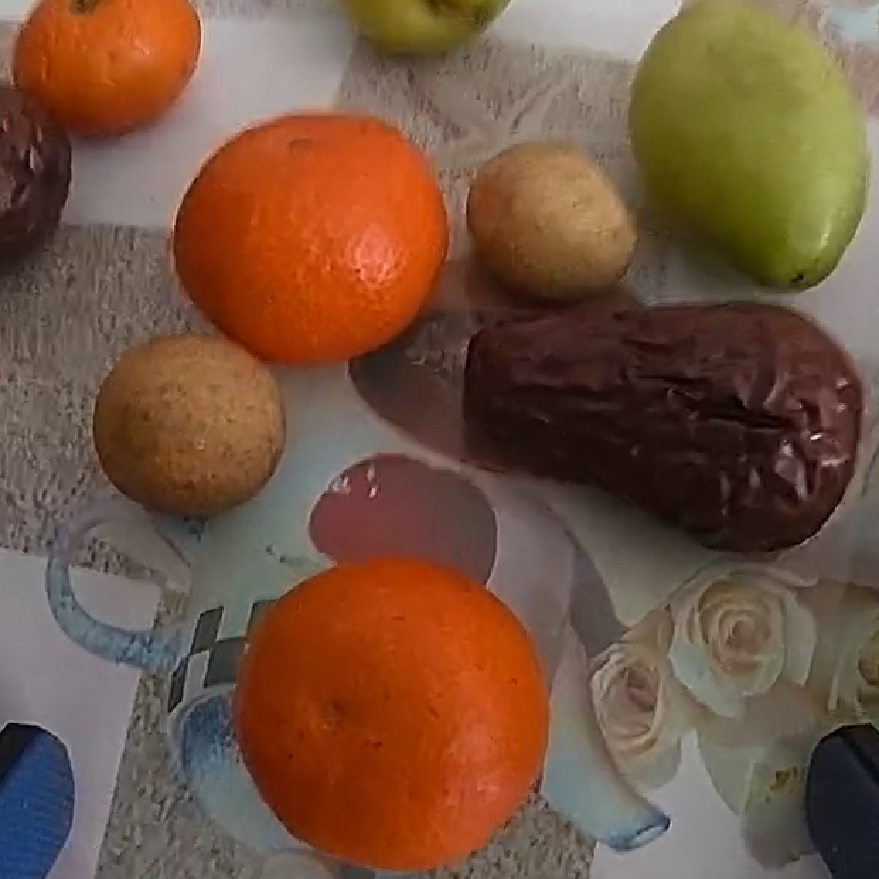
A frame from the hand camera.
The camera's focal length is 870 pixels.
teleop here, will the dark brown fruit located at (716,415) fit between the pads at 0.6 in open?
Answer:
No.
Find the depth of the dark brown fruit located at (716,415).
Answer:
Close to 10.2 cm.
